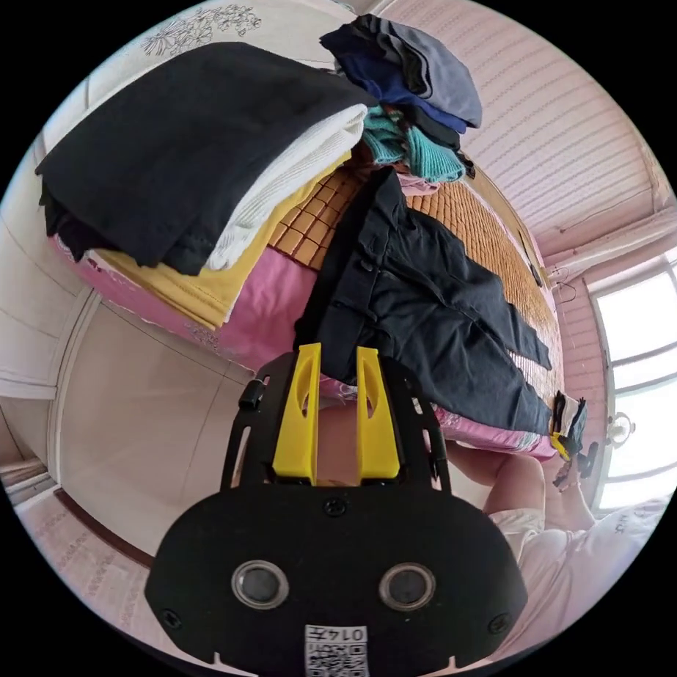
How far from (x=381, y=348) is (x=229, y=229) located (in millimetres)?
209

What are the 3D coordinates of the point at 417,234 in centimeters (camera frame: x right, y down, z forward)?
(14.1, -18.7, 32.8)

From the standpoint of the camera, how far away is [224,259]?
0.441 feet

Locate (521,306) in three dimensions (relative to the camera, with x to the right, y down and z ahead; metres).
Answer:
(0.722, -0.131, 0.615)

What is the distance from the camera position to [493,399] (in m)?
0.360

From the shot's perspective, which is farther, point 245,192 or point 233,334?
point 233,334

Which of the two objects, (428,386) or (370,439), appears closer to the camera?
(370,439)

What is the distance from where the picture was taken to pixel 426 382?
285mm

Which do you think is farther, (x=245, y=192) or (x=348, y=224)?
(x=348, y=224)

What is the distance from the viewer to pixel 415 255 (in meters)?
0.319

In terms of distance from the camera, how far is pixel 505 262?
0.634m

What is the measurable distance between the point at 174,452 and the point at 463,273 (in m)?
0.997

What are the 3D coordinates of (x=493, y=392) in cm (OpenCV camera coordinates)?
(33.5, 11.5, 36.0)

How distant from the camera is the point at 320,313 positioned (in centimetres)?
24.5

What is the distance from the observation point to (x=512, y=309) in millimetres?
520

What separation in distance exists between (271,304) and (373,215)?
201 mm

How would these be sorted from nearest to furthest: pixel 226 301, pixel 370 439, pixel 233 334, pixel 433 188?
pixel 370 439, pixel 226 301, pixel 233 334, pixel 433 188

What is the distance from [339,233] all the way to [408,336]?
176 millimetres

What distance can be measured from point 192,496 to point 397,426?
2.907 feet

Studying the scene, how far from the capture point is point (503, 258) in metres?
0.632

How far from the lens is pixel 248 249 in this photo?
0.180m

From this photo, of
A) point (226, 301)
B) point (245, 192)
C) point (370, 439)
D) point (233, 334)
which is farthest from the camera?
point (233, 334)

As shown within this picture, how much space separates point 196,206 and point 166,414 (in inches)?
30.30
